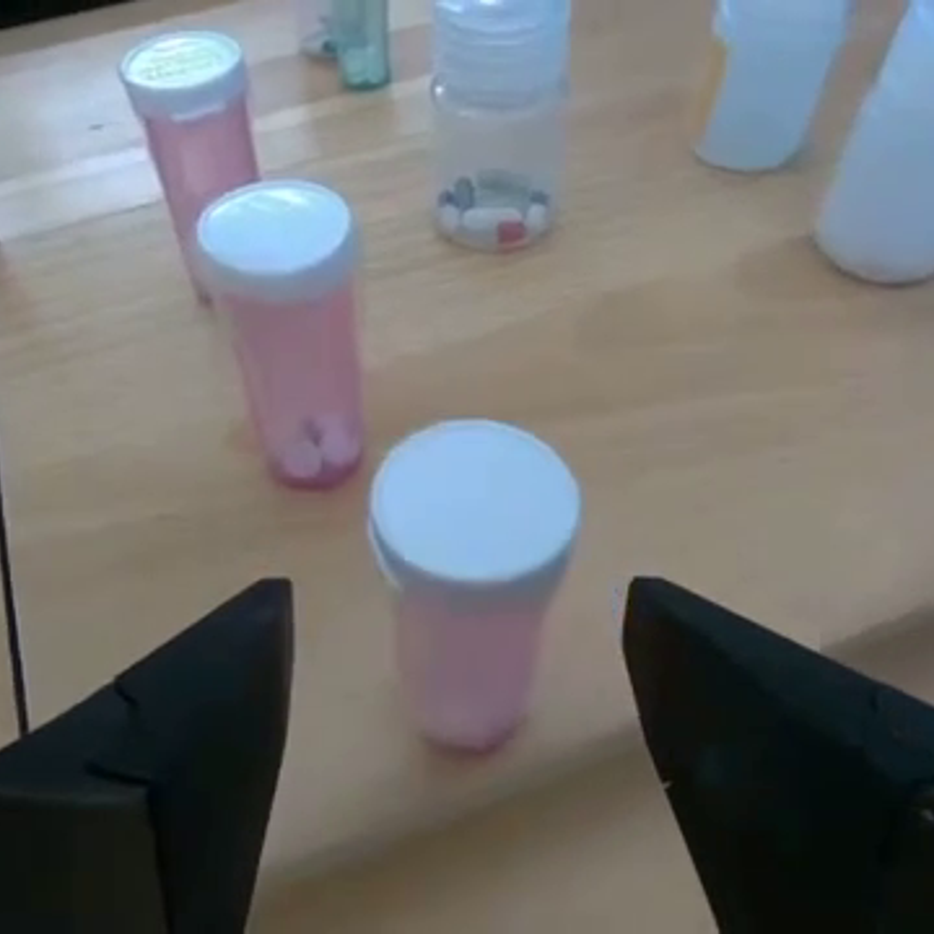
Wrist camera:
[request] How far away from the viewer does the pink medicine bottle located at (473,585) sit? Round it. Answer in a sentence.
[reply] The picture puts the pink medicine bottle located at (473,585) at a depth of 0.10 m.
